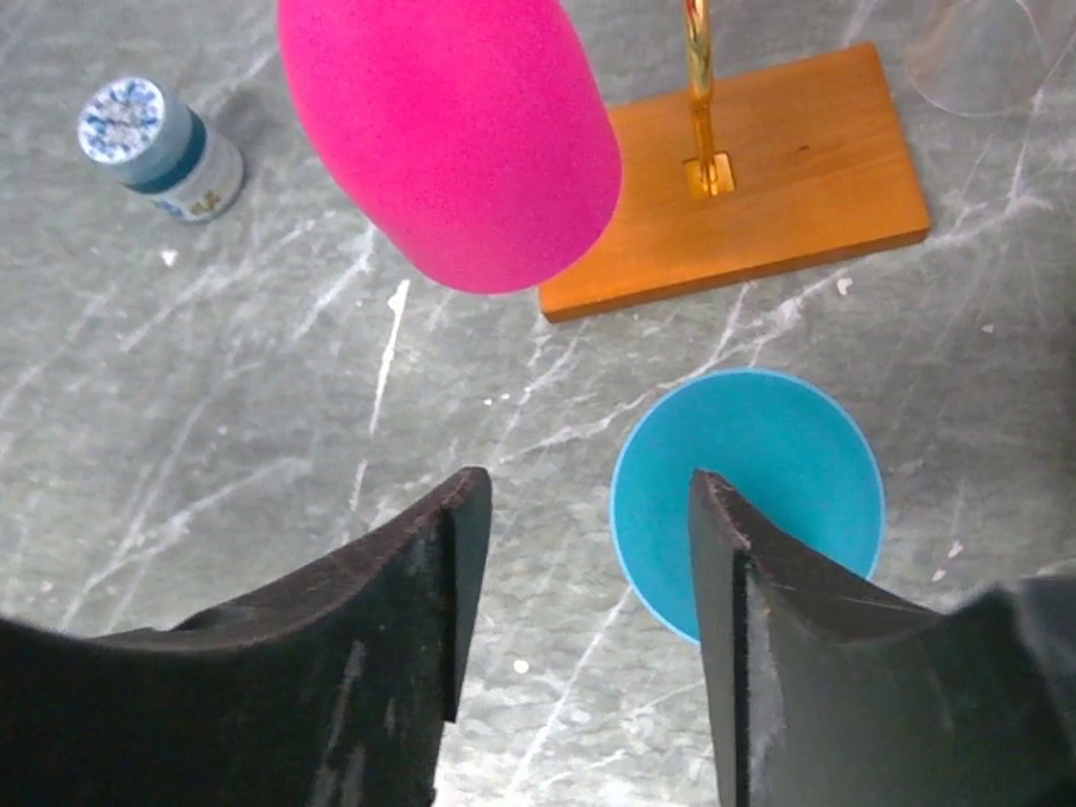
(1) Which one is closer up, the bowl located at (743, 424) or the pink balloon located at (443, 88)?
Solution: The pink balloon
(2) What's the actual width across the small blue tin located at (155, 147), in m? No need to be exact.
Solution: 0.06 meters
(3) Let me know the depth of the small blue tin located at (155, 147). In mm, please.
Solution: 430 millimeters
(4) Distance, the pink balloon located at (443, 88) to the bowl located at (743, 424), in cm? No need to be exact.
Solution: 13 centimeters
